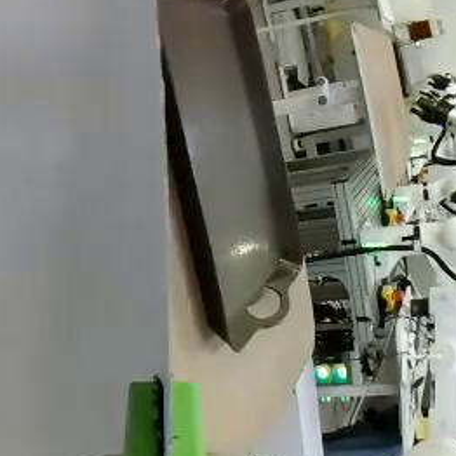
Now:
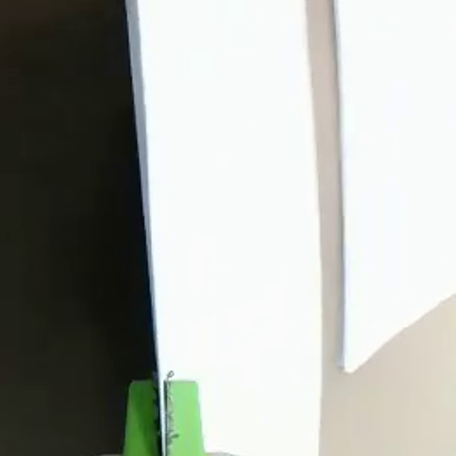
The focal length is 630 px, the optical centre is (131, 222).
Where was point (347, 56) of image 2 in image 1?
out of view
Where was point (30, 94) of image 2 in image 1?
out of view
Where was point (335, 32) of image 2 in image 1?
out of view
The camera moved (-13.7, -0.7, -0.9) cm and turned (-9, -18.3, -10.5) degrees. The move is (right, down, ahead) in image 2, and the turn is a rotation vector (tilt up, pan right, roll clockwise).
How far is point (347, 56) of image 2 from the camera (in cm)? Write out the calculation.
Same point in image 1: out of view, so can't triangulate
Estimated depth: about 34.6 cm
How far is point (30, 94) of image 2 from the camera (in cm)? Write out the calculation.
Same point in image 1: out of view, so can't triangulate
Estimated depth: about 21.1 cm
